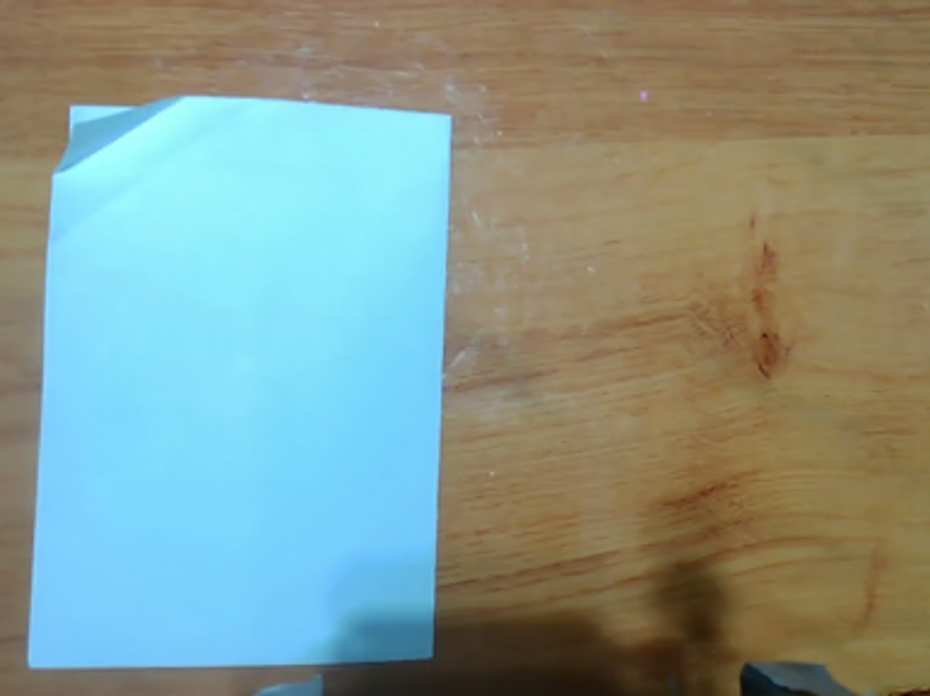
How about the paper seen at [249, 237], does it exceed 8 centimeters across? True or false?
Answer:
true
Camera-to-paper seen at [249, 237] range? Give it in centimeters.
Answer:
about 42.2 centimeters
What's the end-to-end length of the paper seen at [249, 237]? Give it in centimeters.
Answer:
about 21.8 centimeters
